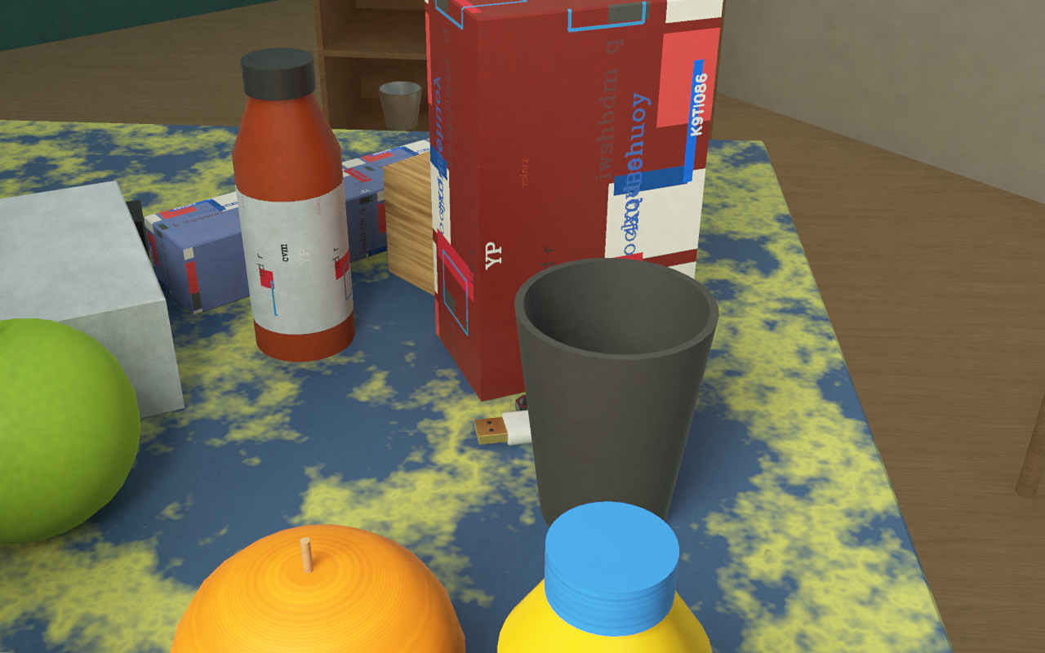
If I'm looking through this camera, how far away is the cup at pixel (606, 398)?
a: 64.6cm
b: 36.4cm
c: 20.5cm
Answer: b: 36.4cm
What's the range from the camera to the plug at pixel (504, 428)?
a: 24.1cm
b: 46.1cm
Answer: b: 46.1cm
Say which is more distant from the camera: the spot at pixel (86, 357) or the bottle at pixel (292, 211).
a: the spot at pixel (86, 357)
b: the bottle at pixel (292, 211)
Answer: b: the bottle at pixel (292, 211)
